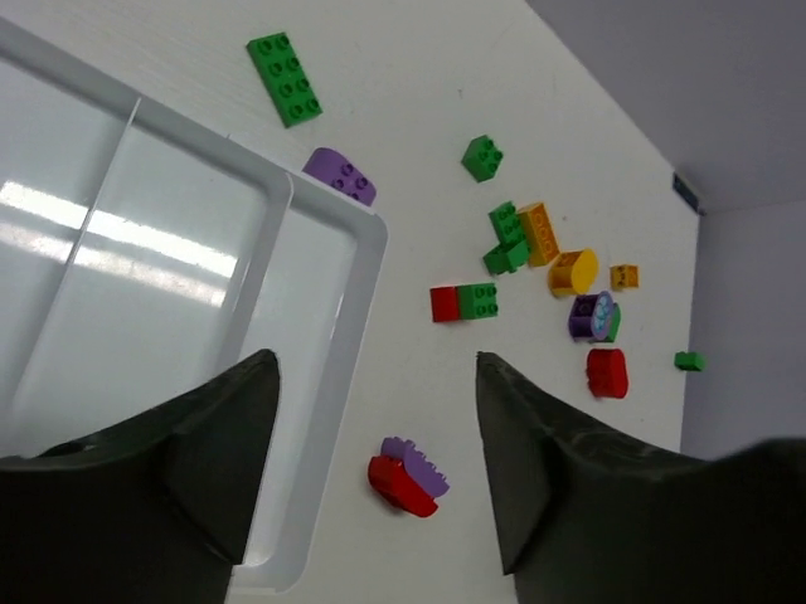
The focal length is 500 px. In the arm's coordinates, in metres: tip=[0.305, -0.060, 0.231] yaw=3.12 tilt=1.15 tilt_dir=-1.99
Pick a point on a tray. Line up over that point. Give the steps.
Tray: pixel (166, 252)
Where the gripper would land: (167, 361)
Gap right in the image ≈ -0.005 m
Gap up in the image ≈ 0.070 m
Image right, in the arm's axes = (cos(yaw), sin(yaw)) = (cos(3.12), sin(3.12)) = (-1.000, 0.022)
Image up, in the arm's axes = (-sin(yaw), cos(yaw)) = (-0.022, -1.000)
Move = gap right × image right + gap up × image up = -0.005 × (-1.000, 0.022) + 0.070 × (-0.022, -1.000) = (0.003, -0.070) m
Target = tip + move = (0.305, -0.060) + (0.003, -0.070) = (0.308, -0.130) m
Distance to move = √(0.003² + (-0.070)²) = 0.070 m
Lined up before the move (within 0.02 m)? 0.070 ≥ 0.02, so no
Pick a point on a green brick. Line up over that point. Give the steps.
Green brick: pixel (272, 53)
Where the gripper would land: (167, 361)
Gap right in the image ≈ 0.057 m
Gap up in the image ≈ 0.226 m
Image right, in the arm's axes = (cos(yaw), sin(yaw)) = (cos(3.12), sin(3.12)) = (-1.000, 0.022)
Image up, in the arm's axes = (-sin(yaw), cos(yaw)) = (-0.022, -1.000)
Move = gap right × image right + gap up × image up = 0.057 × (-1.000, 0.022) + 0.226 × (-0.022, -1.000) = (-0.062, -0.225) m
Target = tip + move = (0.305, -0.060) + (-0.062, -0.225) = (0.243, -0.285) m
Distance to move = √((-0.062)² + (-0.225)²) = 0.233 m
Lined up before the move (within 0.02 m)? 0.233 ≥ 0.02, so no
